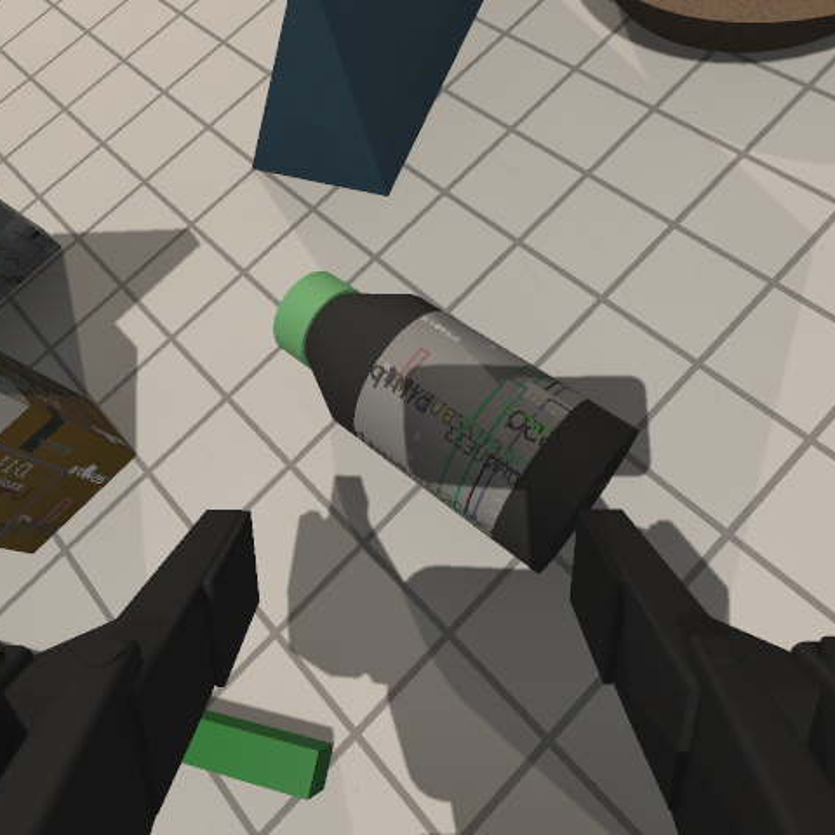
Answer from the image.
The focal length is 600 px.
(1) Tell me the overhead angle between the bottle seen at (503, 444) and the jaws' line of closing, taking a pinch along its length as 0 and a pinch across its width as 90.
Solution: 39 degrees
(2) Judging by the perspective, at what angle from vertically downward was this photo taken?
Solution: 24 degrees
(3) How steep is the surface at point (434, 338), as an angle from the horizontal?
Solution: 23 degrees
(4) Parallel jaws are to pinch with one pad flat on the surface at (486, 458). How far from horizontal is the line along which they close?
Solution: 64 degrees
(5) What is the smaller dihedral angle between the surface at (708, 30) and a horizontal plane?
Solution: 57 degrees
